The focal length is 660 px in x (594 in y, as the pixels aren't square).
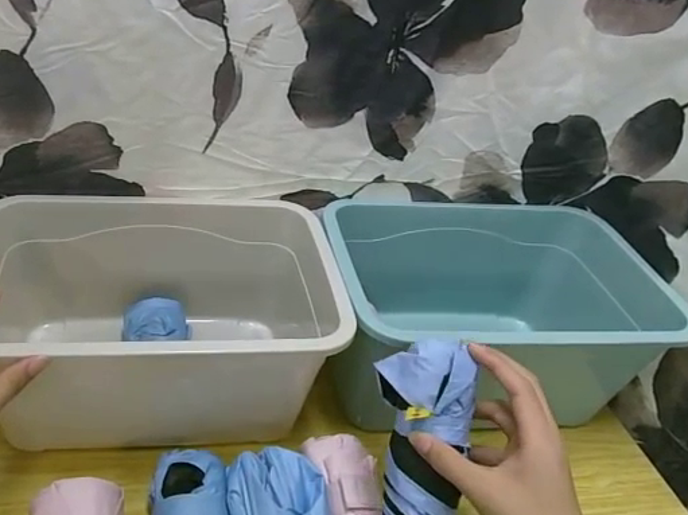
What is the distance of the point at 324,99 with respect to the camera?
2.057 ft

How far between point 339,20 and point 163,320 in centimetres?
35.9

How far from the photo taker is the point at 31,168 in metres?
0.588

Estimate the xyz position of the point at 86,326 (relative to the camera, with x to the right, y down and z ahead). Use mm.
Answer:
(-281, 85, 683)

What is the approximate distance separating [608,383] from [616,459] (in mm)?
85

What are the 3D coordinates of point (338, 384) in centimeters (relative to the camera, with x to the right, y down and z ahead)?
(-0.8, 14.5, 68.2)

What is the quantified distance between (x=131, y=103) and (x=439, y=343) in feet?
1.143

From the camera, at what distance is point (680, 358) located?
0.679m

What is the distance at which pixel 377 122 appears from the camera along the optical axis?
2.136 ft

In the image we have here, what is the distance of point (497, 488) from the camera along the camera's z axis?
0.449 meters

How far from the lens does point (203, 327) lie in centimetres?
74.0

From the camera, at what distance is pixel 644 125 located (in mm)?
683

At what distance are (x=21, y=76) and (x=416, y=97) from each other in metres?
0.358

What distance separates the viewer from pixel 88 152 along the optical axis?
0.586 m

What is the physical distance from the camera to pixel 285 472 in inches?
20.80

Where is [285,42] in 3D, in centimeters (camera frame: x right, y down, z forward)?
(-5.3, -21.0, 56.9)

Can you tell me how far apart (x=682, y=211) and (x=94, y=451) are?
1.983ft

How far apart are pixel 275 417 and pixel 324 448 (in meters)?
0.056
